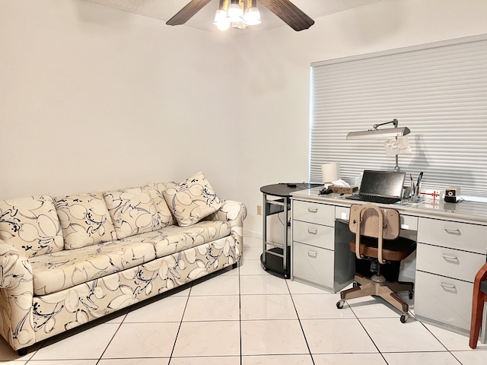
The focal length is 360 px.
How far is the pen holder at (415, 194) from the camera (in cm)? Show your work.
Edge pixels: (417, 182), (417, 203)
Physical size ≈ 15.9 cm
Apparent size = 203 − 182 = 21 px
Distance from the camera = focal length × physical size / apparent size = 360 × 15.9 / 21 = 272.6 cm
